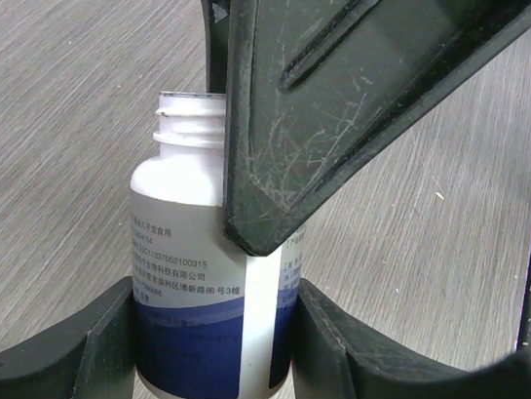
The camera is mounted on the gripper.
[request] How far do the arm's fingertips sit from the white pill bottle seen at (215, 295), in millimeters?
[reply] Looks like 42 mm.
